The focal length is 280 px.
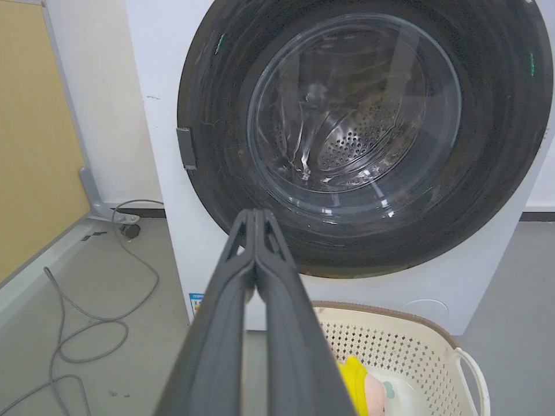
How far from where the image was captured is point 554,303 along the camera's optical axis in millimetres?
745

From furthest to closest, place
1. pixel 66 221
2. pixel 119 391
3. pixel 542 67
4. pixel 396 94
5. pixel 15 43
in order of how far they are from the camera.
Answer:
pixel 66 221 > pixel 15 43 > pixel 119 391 > pixel 396 94 > pixel 542 67

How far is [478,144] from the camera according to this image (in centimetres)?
40.3

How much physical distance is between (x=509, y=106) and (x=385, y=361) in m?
0.50

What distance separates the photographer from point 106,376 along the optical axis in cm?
58.9

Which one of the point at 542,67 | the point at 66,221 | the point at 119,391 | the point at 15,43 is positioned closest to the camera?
the point at 542,67

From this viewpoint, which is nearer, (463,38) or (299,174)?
(463,38)

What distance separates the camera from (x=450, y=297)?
0.58 m

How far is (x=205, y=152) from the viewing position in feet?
1.35

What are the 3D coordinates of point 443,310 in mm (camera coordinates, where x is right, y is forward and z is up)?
(340, 596, -211)

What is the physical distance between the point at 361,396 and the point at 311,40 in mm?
554

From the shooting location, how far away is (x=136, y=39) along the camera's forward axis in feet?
1.17

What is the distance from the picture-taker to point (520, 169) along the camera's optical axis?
1.285 ft

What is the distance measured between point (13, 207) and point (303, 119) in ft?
2.77

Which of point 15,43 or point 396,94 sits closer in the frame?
point 396,94

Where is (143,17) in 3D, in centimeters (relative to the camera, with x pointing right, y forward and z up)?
(-17.5, 34.7, 24.9)

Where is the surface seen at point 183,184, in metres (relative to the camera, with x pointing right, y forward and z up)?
(-0.156, 0.463, 0.039)

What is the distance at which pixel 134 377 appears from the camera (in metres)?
0.59

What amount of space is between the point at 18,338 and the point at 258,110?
2.695 feet

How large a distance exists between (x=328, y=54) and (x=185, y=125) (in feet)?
0.72

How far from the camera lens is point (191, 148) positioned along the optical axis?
39.8 centimetres

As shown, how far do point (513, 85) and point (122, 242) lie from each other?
1129mm

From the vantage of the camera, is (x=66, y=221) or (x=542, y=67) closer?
(x=542, y=67)
